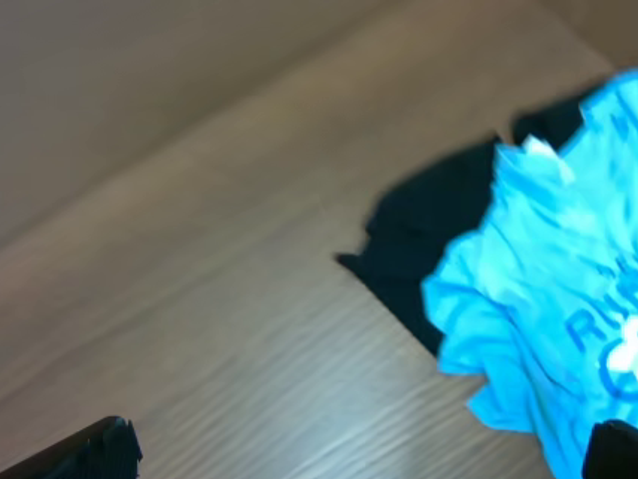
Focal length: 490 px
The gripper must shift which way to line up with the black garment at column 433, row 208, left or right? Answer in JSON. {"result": "right"}
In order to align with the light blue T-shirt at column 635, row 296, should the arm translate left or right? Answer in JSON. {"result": "right"}
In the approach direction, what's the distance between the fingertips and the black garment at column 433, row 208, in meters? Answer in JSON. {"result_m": 0.381}
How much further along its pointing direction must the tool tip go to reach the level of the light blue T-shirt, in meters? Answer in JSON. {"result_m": 0.302}
